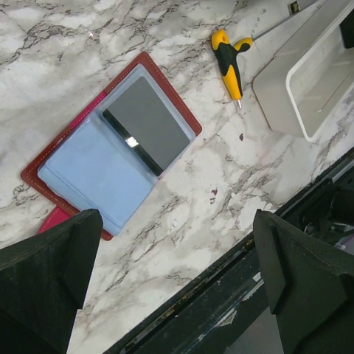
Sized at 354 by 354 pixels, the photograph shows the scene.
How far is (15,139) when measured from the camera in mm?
234

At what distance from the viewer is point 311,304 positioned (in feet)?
0.268

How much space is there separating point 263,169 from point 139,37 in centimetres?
23.9

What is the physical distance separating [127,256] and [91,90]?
0.170 meters

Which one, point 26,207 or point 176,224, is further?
point 176,224

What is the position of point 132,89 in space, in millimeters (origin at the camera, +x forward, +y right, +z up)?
(266, -40, 80)

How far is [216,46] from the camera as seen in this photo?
0.311 metres

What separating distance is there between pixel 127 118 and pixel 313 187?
35.7 cm

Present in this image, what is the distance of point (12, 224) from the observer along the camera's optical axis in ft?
0.797

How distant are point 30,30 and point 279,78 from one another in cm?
24.6

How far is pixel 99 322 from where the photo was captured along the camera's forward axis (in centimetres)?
30.5

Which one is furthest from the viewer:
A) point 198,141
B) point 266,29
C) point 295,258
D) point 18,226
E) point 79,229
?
point 266,29

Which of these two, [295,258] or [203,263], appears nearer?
[295,258]

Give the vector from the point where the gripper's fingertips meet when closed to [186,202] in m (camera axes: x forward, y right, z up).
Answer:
(0.191, 0.011, -0.009)

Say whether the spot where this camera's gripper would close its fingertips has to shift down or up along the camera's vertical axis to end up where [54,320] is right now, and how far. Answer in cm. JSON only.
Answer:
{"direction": "down", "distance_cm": 2.9}

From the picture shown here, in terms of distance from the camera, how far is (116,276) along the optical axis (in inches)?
12.11

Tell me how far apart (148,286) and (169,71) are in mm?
238

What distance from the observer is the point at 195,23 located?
0.995 ft

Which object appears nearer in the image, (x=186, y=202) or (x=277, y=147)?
(x=186, y=202)

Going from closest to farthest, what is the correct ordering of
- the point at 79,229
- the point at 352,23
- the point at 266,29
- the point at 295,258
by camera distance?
the point at 295,258
the point at 79,229
the point at 266,29
the point at 352,23

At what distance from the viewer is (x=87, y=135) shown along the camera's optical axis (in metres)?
0.254

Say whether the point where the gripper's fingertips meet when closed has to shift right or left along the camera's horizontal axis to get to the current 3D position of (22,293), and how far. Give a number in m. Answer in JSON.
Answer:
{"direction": "left", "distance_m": 0.044}

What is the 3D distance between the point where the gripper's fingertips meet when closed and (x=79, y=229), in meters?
0.048

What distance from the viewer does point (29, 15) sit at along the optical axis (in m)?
0.224

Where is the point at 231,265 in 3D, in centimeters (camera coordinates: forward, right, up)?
(41.3, 7.8, -12.7)

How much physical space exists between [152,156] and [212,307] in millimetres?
243

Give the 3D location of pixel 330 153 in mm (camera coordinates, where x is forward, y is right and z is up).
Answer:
(499, 271, 41)
